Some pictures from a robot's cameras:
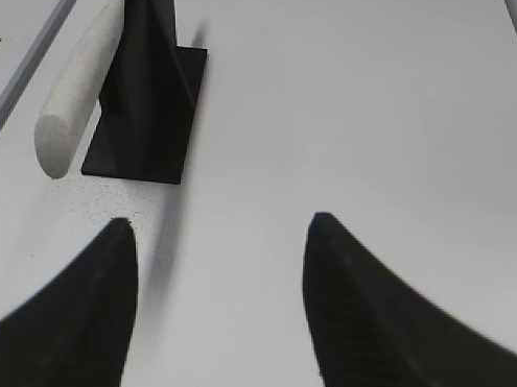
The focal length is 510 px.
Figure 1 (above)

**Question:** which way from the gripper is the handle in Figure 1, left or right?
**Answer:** left

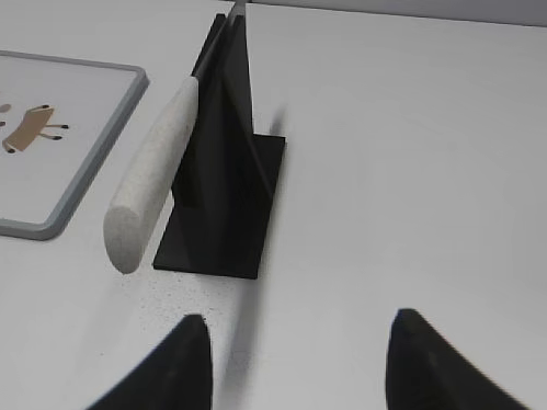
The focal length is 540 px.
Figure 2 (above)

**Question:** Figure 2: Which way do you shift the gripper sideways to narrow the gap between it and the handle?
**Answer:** left

